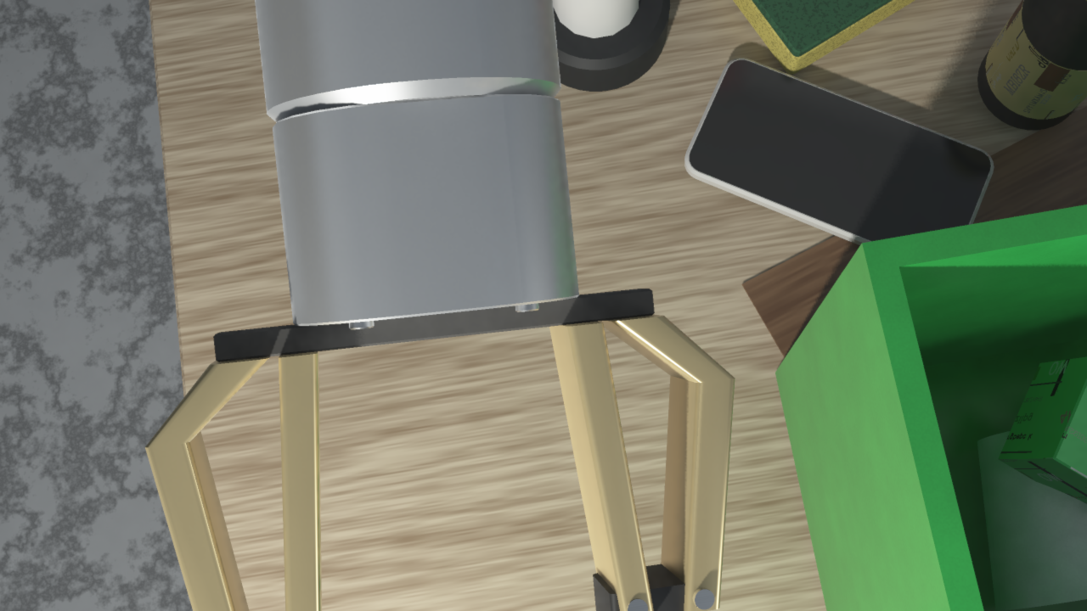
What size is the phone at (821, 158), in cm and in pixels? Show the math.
Actual size ≈ 14.7 cm
Opposite edges: (704, 113), (974, 217)
Size in the image = √((974 - 704)² + (217 - 113)²) = 289 px
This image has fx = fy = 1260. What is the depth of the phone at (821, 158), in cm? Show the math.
Depth = focal length · actual size / size in the image = 1260 · 14.7 / 289 = 64.1 cm
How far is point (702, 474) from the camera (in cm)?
27.6
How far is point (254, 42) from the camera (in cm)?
69.5
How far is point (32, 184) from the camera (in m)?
1.506
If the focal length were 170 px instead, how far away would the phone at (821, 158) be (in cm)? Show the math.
Depth = focal length · actual size / size in the image = 170 · 14.7 / 289 = 8.6 cm
